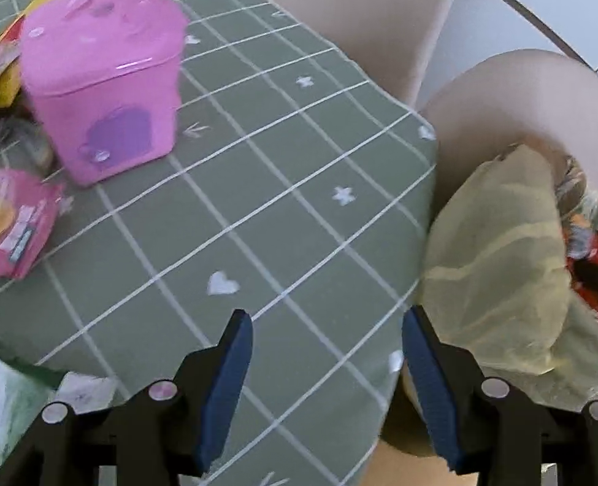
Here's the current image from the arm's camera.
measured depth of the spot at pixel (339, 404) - 18.3 centimeters
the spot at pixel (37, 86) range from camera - 12.1 centimeters
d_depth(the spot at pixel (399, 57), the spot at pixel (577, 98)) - 47.0 centimeters
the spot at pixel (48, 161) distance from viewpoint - 19.1 centimeters
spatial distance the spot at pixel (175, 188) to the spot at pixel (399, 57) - 68.3 centimeters
